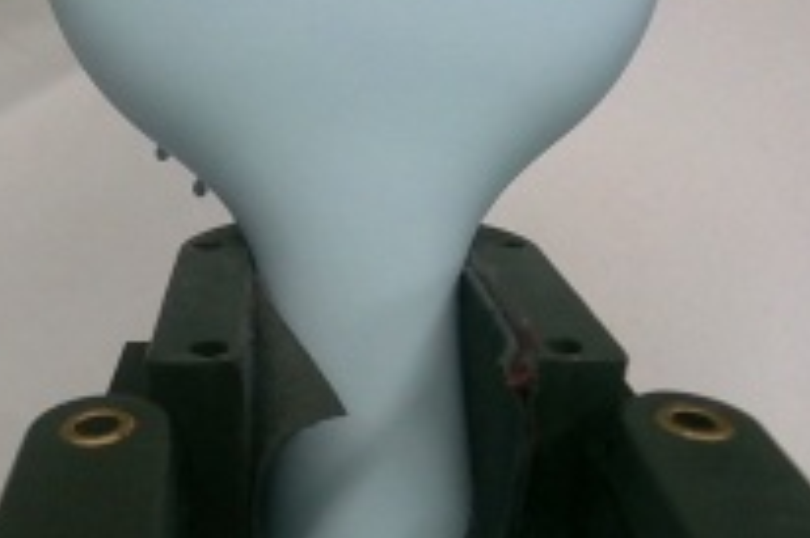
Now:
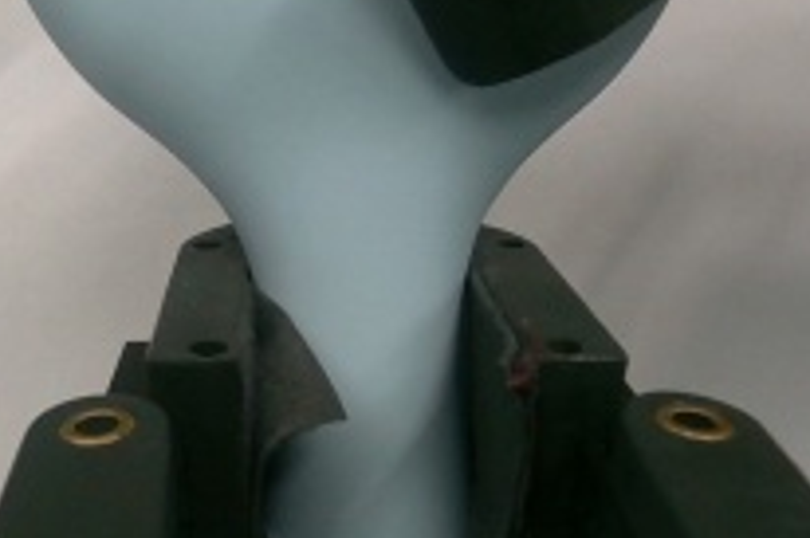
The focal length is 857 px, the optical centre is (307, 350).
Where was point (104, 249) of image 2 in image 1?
hidden
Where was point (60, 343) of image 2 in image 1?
hidden
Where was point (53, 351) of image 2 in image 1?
hidden
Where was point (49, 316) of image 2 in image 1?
hidden
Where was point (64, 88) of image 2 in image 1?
hidden
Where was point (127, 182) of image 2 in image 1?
hidden
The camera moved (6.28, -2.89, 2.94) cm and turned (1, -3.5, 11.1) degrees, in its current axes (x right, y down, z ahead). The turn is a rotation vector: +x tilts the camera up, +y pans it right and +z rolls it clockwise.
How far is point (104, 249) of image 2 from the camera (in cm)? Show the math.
Same point in image 1: hidden, so can't triangulate
Depth by eye ~ 21.0 cm
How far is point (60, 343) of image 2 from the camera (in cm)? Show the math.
Same point in image 1: hidden, so can't triangulate
Depth by eye ~ 19.6 cm
